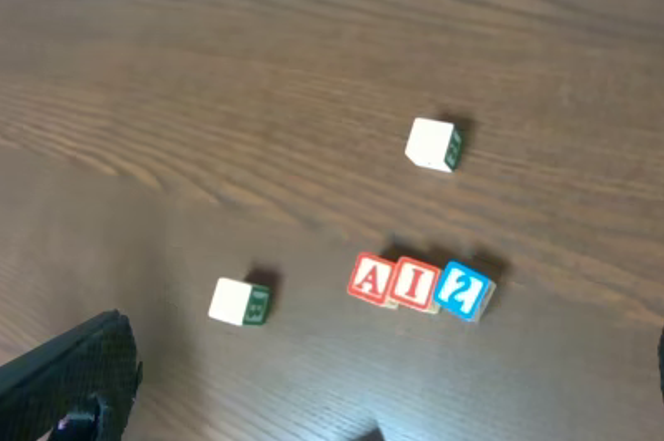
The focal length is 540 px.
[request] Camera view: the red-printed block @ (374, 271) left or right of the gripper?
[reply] left
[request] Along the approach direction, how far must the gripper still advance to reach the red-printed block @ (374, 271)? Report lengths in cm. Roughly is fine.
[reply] 24
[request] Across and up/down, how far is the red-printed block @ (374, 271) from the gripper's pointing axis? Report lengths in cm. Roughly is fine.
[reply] left 1, down 16
